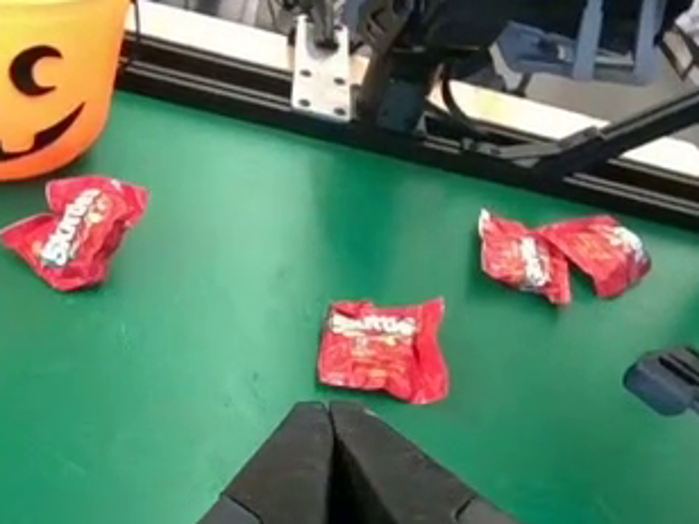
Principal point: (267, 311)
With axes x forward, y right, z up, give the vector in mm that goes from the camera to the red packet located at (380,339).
[434, 67, -17]
